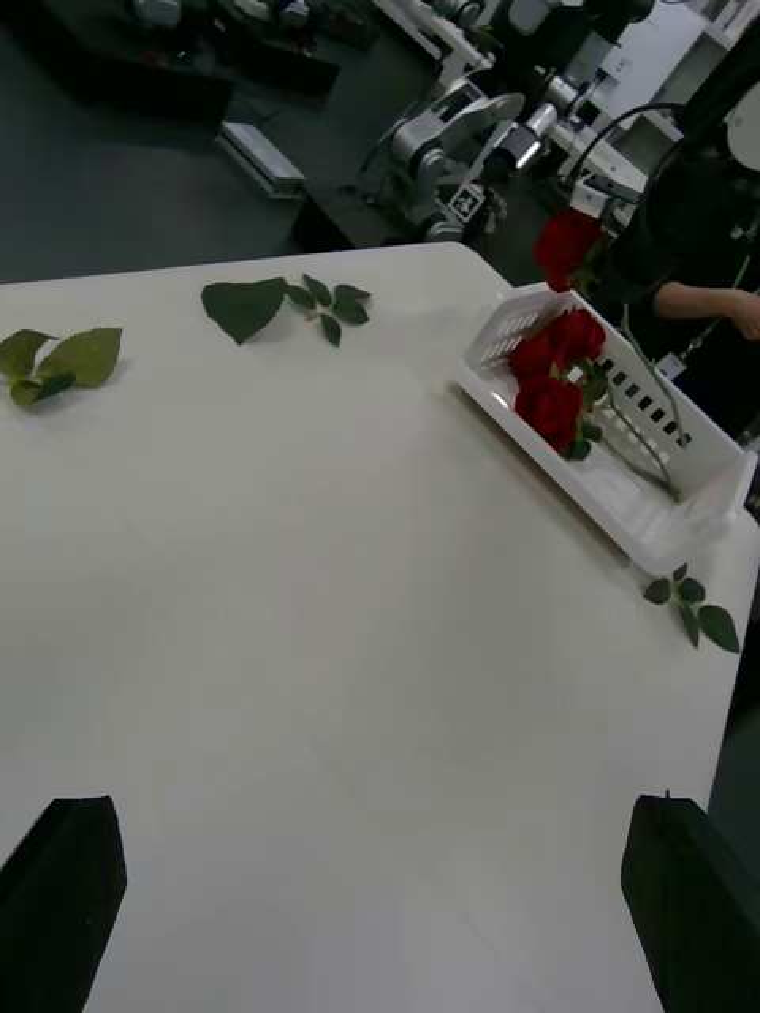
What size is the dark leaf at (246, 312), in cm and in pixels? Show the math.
Physical size ~ 6.8 cm
Edges: (209, 316), (277, 309)
Apparent size = sqrt((277 - 209)**2 + (316 - 309)**2) = 68 px
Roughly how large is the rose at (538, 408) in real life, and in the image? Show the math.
Physical size ~ 7.6 cm
Edges: (517, 401), (577, 421)
Apparent size = sqrt((577 - 517)**2 + (421 - 401)**2) = 63 px
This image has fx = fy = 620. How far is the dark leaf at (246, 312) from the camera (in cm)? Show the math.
Distance = focal length * physical size / apparent size = 620 * 6.8 / 68 = 62.0 cm
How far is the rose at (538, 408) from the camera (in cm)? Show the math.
Distance = focal length * physical size / apparent size = 620 * 7.6 / 63 = 74.8 cm
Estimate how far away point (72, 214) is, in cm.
186.8
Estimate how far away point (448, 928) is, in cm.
36.9
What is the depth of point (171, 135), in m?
2.468
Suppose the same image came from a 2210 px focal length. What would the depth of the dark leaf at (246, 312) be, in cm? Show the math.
Distance = focal length * physical size / apparent size = 2210 * 6.8 / 68 = 221.0 cm
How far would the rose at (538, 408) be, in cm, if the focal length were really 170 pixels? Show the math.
Distance = focal length * physical size / apparent size = 170 * 7.6 / 63 = 20.5 cm
